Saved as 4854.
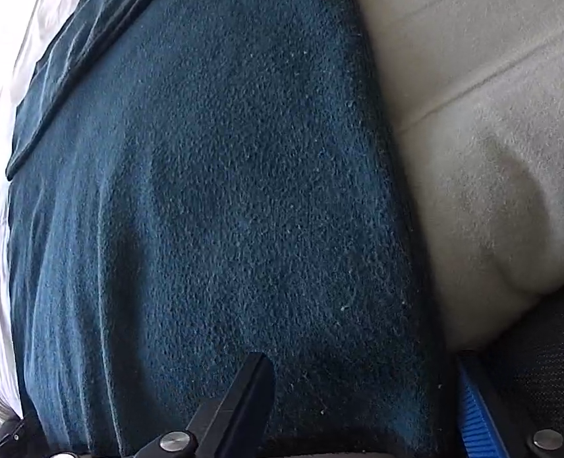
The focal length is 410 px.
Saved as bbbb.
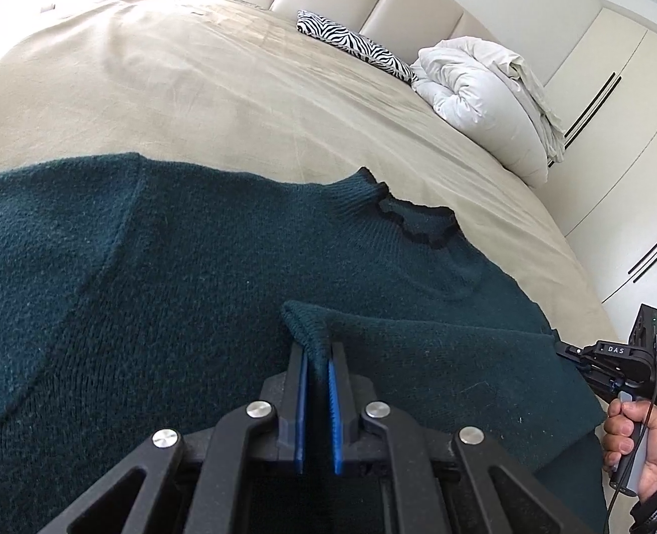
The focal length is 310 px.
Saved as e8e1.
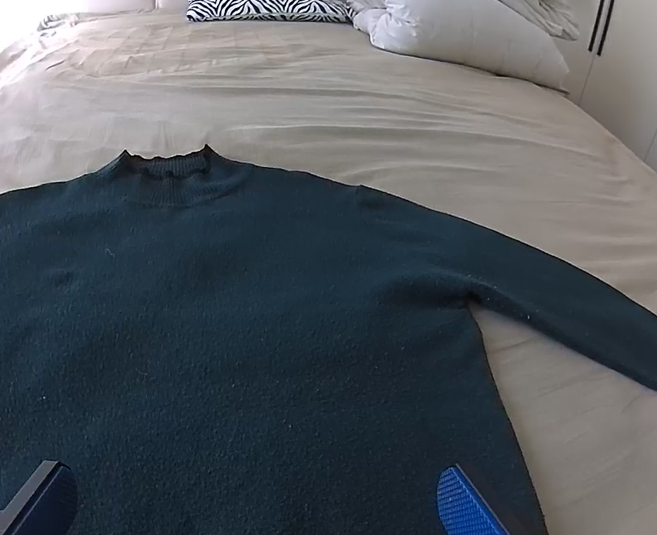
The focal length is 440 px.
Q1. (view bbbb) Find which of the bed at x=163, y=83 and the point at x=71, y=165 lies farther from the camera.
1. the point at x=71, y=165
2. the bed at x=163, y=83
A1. 2

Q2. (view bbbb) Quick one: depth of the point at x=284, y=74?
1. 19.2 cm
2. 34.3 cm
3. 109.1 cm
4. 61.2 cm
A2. 2

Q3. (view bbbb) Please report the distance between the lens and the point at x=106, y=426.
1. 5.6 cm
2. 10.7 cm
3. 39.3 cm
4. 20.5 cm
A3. 1

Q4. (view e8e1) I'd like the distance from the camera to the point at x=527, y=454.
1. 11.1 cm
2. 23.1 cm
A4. 2

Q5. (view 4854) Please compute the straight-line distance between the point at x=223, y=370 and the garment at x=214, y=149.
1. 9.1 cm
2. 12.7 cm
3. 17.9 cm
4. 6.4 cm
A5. 1

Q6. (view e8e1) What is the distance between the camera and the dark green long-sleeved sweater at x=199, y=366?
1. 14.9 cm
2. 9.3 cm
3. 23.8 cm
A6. 3

